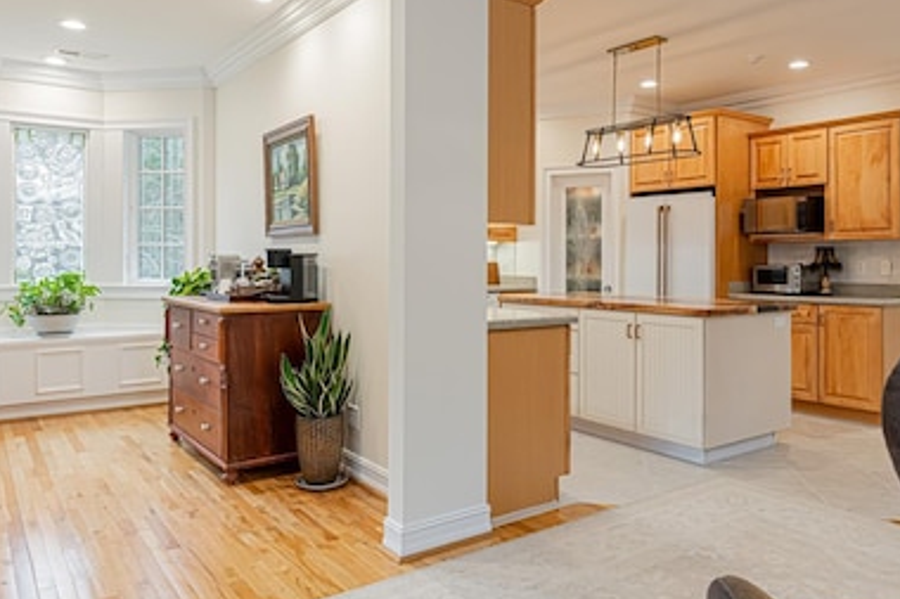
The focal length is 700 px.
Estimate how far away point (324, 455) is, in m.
3.615
